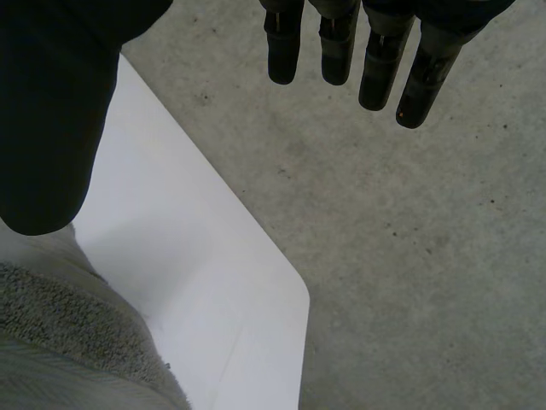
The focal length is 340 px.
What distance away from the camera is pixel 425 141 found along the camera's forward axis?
1.959 feet

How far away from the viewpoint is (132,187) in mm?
425

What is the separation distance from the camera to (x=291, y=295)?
2.036ft

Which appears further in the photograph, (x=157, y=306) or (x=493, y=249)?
(x=493, y=249)

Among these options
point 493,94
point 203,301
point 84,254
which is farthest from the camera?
point 493,94

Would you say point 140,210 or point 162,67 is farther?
point 162,67

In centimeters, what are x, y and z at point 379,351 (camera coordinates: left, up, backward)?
(-24.2, -33.2, -74.3)

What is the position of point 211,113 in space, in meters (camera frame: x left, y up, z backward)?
(0.114, 0.172, -0.650)

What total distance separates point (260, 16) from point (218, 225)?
14.52 inches

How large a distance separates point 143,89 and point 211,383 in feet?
1.711

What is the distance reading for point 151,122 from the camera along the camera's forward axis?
57.4cm

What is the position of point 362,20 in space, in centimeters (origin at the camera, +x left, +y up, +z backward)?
(-15.4, 30.3, -55.8)

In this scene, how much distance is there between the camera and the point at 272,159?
0.656m

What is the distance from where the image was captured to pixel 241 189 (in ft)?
2.249

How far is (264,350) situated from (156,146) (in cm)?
34.9

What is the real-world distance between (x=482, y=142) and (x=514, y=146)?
0.170 feet

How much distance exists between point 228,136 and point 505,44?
0.491 meters

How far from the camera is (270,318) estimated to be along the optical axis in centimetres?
51.0

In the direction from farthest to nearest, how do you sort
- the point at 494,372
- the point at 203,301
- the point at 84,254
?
the point at 494,372
the point at 203,301
the point at 84,254

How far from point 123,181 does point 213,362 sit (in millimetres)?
239

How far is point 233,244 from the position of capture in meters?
0.556

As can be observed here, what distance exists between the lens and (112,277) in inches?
12.62
